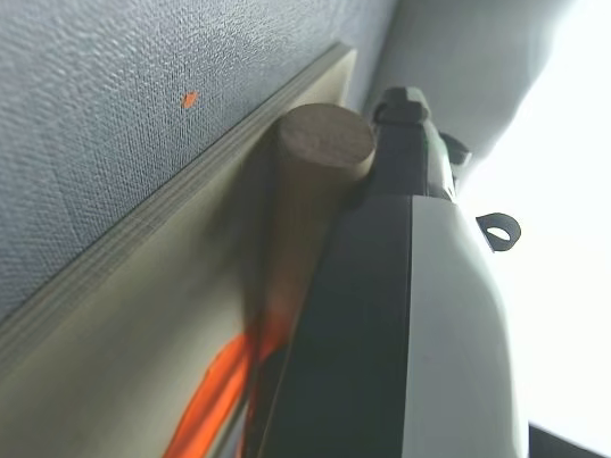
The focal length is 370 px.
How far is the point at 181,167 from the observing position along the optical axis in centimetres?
8.4

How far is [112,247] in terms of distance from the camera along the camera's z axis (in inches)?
2.71

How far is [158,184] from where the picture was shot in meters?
0.079

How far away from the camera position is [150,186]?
77mm
